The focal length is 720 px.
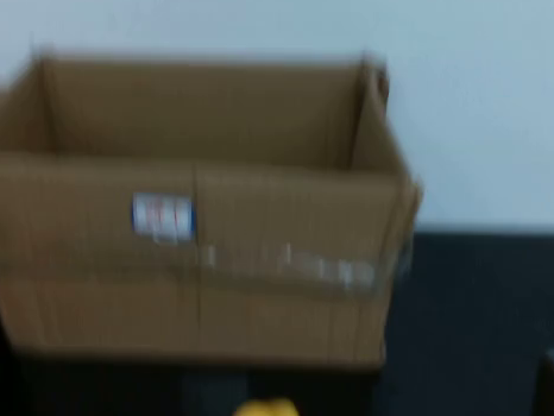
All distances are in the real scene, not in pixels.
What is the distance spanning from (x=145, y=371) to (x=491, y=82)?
37.4 centimetres

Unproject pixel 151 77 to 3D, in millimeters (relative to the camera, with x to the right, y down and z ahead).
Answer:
(-102, -106, 591)

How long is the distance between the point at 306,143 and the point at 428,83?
11.8 centimetres

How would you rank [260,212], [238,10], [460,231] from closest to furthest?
[260,212] → [238,10] → [460,231]

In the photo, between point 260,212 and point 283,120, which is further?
point 283,120

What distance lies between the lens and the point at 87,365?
0.543 meters

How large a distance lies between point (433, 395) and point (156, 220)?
0.243 metres

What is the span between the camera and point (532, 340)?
0.580 meters

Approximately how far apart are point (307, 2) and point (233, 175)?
0.693 ft

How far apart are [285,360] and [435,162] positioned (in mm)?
250

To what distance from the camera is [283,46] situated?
601mm

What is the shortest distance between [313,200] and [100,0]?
0.265 meters

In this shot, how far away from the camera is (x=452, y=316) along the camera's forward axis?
600mm

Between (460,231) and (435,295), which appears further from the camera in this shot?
(460,231)

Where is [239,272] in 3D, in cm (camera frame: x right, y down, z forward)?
(-2.5, 4.3, 47.4)

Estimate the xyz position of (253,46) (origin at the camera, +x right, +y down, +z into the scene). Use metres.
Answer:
(-0.019, -0.134, 0.601)

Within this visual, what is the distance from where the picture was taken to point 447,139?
65.7cm

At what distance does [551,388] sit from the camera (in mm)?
108

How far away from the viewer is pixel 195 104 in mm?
605

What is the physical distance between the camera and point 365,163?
0.568 metres

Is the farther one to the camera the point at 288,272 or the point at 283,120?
the point at 283,120

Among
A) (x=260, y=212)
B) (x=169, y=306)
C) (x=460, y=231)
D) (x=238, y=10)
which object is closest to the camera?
(x=260, y=212)

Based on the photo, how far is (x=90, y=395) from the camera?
52.1 cm
